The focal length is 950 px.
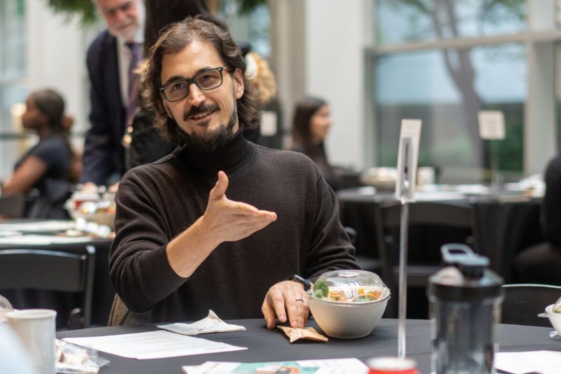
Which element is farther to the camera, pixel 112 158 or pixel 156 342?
pixel 112 158

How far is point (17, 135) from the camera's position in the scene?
1076 cm

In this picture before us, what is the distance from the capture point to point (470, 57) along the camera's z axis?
7.68 metres

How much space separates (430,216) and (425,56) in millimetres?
3694

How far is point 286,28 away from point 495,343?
780 centimetres

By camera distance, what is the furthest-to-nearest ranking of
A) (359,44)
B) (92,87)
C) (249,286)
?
(359,44)
(92,87)
(249,286)

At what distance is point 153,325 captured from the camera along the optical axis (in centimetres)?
193

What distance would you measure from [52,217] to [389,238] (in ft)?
6.42

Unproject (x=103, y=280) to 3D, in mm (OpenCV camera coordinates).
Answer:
(-633, 334, 3385)

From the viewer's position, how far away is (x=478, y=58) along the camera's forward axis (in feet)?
25.0

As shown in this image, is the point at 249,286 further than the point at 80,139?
No

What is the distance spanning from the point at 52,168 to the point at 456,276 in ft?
16.1

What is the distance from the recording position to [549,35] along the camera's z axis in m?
6.98

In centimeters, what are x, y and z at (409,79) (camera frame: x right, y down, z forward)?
(110, -92, 822)

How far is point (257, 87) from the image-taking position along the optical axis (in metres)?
3.04

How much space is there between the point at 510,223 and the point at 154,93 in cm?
325

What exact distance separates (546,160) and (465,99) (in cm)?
91

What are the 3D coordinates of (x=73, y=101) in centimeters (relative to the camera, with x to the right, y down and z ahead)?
(-261, -108, 1203)

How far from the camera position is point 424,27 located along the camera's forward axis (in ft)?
26.3

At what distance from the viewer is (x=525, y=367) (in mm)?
1498

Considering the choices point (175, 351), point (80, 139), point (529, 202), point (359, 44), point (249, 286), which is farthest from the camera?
point (80, 139)

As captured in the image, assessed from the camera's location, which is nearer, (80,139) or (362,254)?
(362,254)

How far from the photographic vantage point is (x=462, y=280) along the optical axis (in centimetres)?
114
